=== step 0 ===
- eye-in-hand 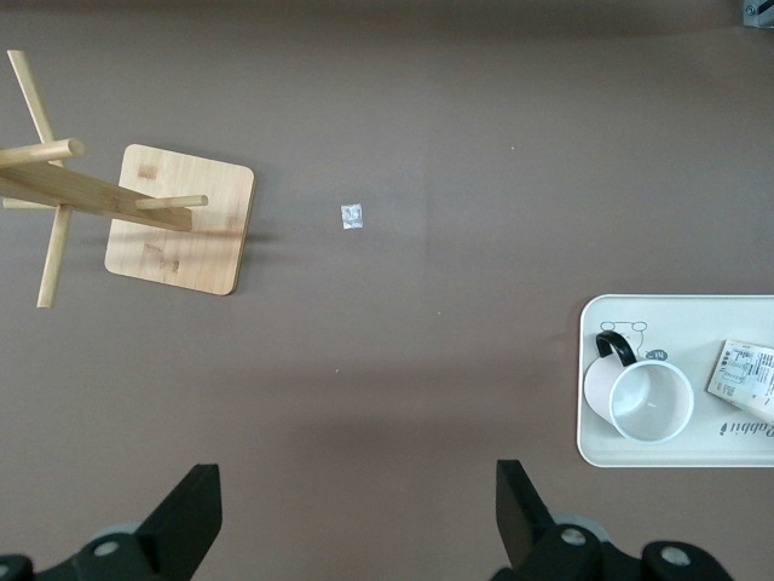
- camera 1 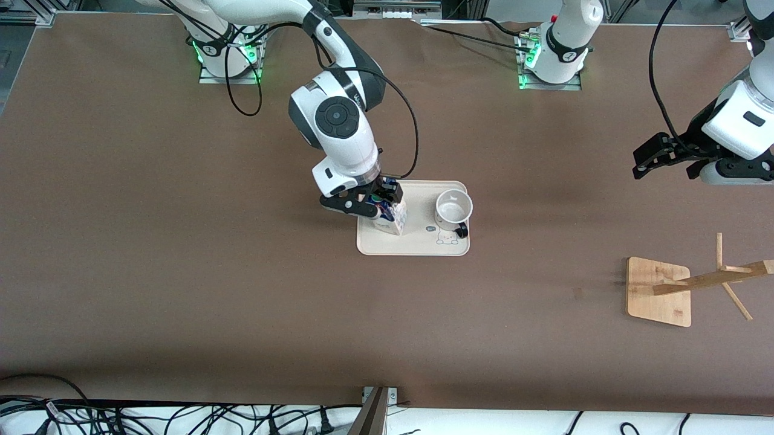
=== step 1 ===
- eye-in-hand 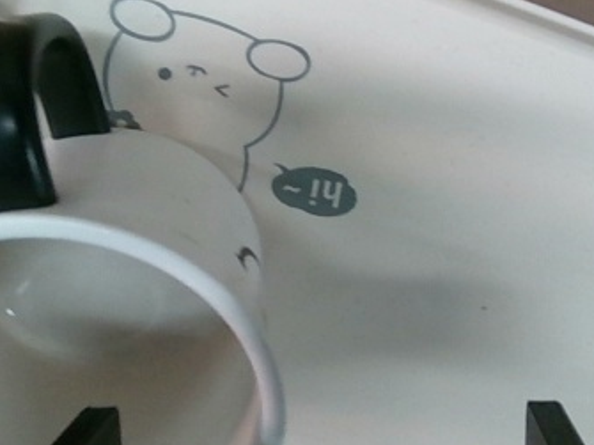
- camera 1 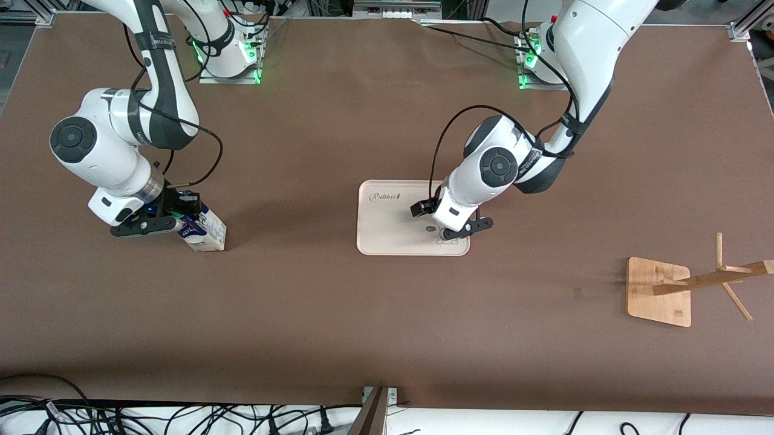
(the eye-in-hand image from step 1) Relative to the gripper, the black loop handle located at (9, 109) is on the left.
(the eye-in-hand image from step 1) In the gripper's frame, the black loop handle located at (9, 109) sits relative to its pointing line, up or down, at 7 cm up.
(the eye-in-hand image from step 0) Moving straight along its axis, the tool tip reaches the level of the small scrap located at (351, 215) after 43 cm.
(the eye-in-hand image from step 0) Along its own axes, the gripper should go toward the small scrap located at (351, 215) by 4 cm left and 13 cm up.
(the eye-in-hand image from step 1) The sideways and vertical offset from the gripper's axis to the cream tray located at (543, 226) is 7 cm right and 3 cm up.
